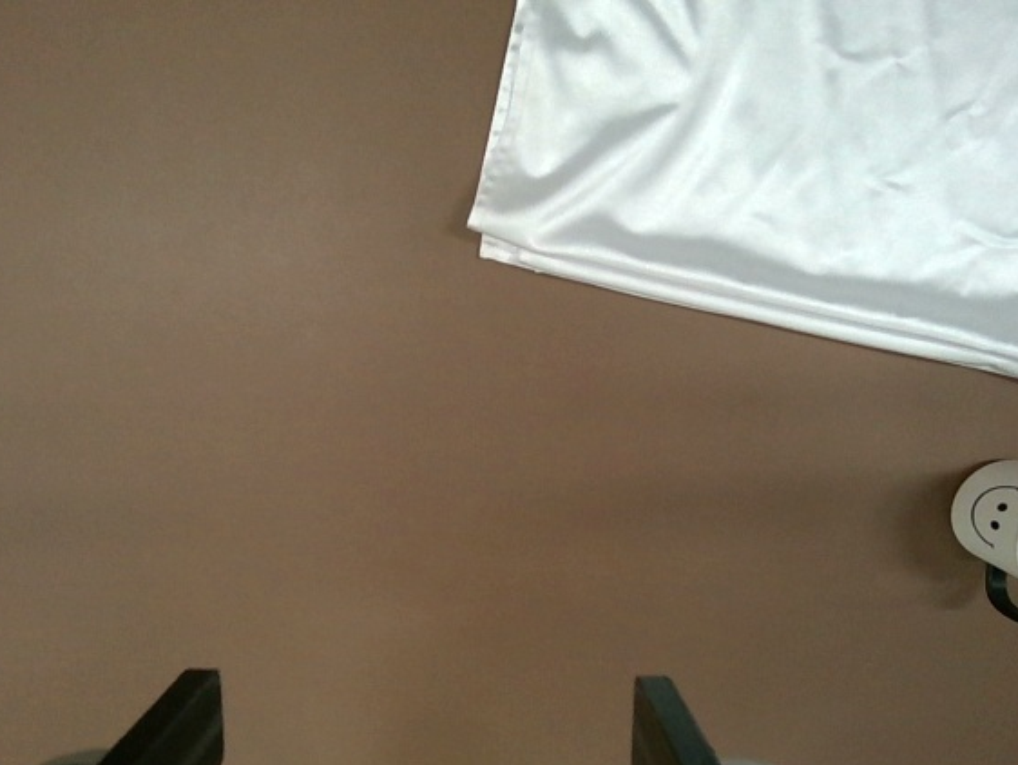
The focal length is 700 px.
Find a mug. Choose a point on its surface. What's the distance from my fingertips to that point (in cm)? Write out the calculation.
Where the fingertips would meet: pixel (429, 708), depth ≈ 16.4 cm
Mug: pixel (1000, 503), depth ≈ 53.5 cm
Forward = object depth − fingertip depth = 53.5 − 16.4 = 37.1 cm
Right of the fingertips ≈ 41.6 cm
Down from the fingertips ≈ -1.6 cm
Total distance = √(forward² + right² + down²) = √(37.1² + 41.6² + (-1.6)²) = 55.8 cm
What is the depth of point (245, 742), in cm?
64.5
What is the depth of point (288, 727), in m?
0.641
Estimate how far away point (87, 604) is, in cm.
62.2
